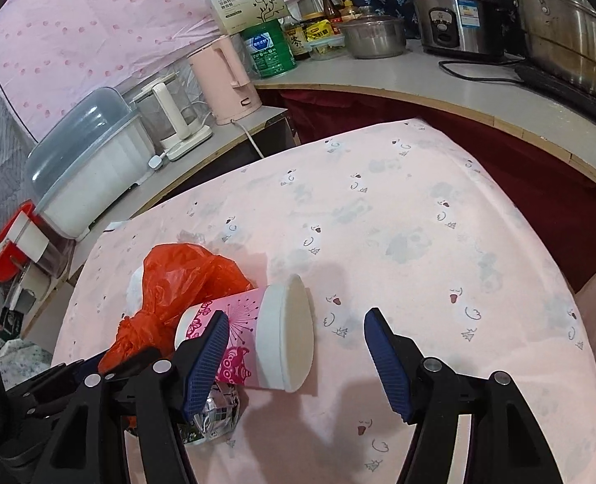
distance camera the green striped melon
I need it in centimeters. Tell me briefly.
I can't spot any green striped melon.
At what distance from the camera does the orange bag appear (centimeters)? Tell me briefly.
The orange bag appears at a camera distance of 17.0 centimetres.
